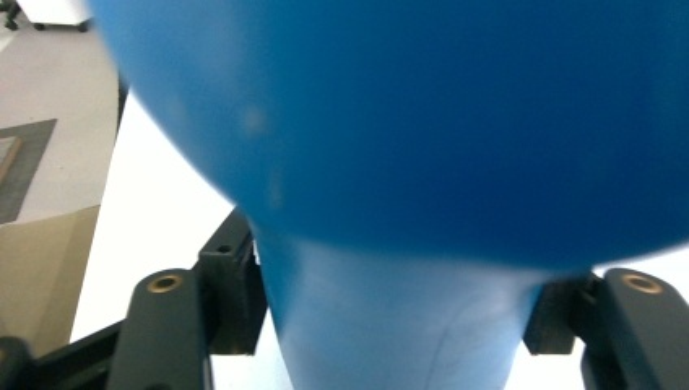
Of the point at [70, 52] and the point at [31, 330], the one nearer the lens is the point at [31, 330].
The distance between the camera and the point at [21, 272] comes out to 337 mm.
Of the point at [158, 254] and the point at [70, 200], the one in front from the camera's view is the point at [158, 254].
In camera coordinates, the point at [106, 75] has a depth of 1892 mm.
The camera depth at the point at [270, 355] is 152 mm.
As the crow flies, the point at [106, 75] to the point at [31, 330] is 2009 mm.
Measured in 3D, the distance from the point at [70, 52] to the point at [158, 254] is 2628 mm.
